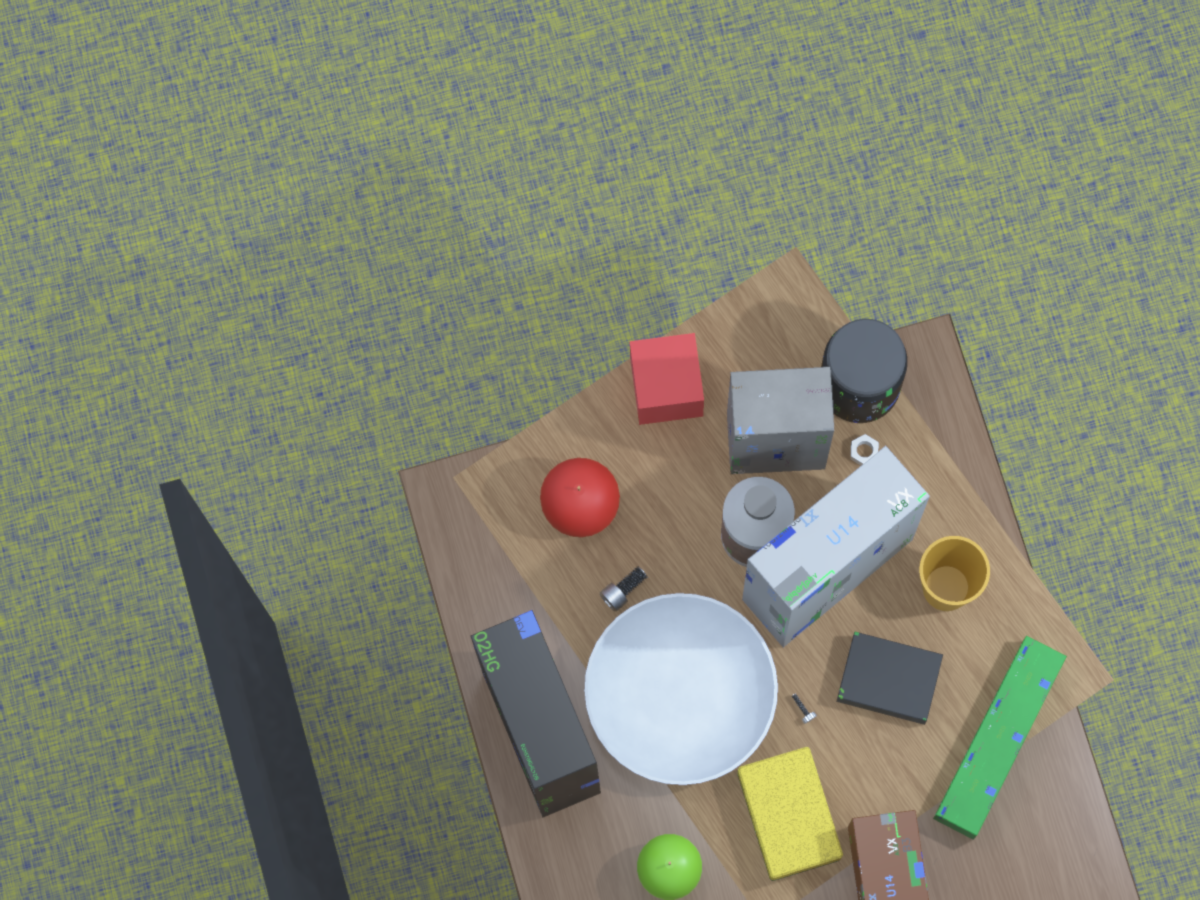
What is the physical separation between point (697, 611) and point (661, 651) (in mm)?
53

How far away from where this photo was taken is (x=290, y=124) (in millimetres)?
3938

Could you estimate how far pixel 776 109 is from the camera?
3.932 m

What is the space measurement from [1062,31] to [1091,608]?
2.292 feet

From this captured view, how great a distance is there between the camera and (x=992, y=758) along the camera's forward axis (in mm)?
3105

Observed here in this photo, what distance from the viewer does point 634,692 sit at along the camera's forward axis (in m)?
3.157

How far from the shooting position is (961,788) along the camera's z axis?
309.9 centimetres

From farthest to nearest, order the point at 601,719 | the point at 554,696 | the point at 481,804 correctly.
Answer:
the point at 481,804, the point at 601,719, the point at 554,696

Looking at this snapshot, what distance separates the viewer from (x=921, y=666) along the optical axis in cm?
313.4

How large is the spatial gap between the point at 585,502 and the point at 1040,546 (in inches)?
33.71

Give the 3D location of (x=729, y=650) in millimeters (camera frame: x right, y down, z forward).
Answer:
(124, 191, 3159)

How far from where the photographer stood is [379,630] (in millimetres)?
3801

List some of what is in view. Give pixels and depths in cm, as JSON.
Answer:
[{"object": "box", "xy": [537, 713], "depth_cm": 293.2}, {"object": "bolt", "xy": [622, 589], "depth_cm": 316.6}]

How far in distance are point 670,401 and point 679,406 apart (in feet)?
0.050

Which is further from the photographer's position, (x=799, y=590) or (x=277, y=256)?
(x=277, y=256)

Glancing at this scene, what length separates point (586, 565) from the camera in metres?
3.190

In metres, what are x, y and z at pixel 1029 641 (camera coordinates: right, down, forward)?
(0.406, 0.181, 3.129)

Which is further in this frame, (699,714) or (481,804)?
(481,804)
